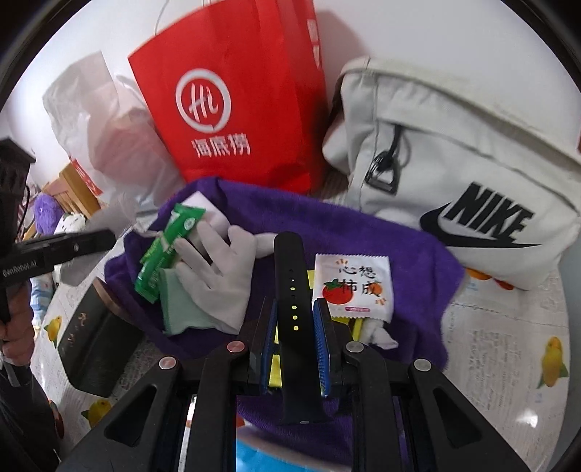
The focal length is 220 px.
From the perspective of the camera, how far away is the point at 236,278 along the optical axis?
205mm

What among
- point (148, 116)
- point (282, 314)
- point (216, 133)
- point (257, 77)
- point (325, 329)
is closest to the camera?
point (325, 329)

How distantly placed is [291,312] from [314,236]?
140mm

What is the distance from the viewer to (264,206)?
271mm

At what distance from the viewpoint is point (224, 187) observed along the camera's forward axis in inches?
11.41

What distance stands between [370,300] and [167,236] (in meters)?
0.228

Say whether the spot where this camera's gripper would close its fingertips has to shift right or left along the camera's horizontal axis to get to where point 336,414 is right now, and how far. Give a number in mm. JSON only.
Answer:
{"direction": "right", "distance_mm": 27}

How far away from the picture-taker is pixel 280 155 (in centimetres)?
24.0

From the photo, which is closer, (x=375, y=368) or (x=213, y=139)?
(x=375, y=368)

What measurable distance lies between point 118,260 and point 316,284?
0.844ft

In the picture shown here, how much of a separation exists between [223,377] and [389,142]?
0.205 meters

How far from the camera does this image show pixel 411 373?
6.1 cm

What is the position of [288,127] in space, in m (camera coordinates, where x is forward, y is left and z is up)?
(0.211, 0.008, 0.125)

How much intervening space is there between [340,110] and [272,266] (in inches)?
7.74

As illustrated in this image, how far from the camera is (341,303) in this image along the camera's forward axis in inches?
6.16

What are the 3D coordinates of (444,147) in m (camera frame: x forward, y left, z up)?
(0.139, -0.121, 0.081)

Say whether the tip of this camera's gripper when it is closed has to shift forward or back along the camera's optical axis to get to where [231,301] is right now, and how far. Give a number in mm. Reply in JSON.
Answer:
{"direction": "forward", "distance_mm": 69}

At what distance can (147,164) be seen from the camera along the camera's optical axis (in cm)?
29.4

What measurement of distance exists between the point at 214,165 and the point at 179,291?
17.8cm

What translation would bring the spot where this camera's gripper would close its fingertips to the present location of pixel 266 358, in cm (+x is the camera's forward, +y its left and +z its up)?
(-5.3, 1.2, -0.5)

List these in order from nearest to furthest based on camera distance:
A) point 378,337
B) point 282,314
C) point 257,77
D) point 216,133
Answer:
point 282,314, point 378,337, point 257,77, point 216,133

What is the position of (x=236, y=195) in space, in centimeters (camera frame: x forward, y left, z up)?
(28.4, 7.7, 6.8)

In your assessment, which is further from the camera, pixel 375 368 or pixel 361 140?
pixel 361 140

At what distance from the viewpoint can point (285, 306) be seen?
11.9cm

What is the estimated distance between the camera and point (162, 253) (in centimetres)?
22.1

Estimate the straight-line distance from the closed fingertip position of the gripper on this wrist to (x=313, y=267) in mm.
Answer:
97

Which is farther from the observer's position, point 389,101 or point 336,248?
point 336,248
